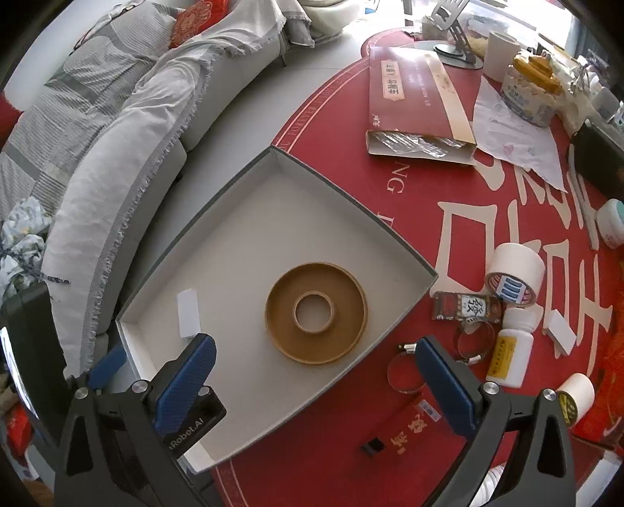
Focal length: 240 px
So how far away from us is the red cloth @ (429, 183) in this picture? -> 212 mm
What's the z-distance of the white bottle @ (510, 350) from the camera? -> 127 mm
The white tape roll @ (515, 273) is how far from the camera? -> 126 mm
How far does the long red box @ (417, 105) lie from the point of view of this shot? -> 219 mm
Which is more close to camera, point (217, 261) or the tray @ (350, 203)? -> The tray @ (350, 203)
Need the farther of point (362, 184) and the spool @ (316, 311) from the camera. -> Point (362, 184)
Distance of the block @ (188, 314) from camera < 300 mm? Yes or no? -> Yes
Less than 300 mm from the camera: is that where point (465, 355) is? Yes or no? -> Yes
